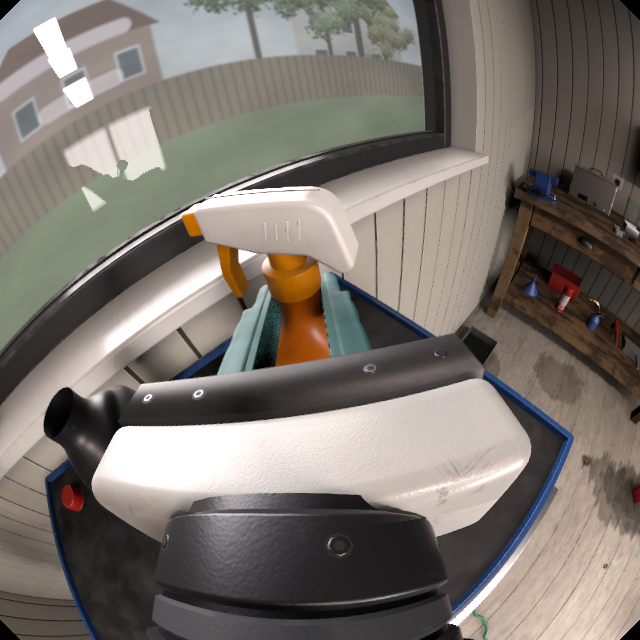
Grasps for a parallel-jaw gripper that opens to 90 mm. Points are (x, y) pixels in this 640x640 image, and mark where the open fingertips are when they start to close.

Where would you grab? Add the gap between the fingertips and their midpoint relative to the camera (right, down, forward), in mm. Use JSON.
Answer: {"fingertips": [[73, 516], [77, 482]], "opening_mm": 60, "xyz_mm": [-377, 276, 211]}

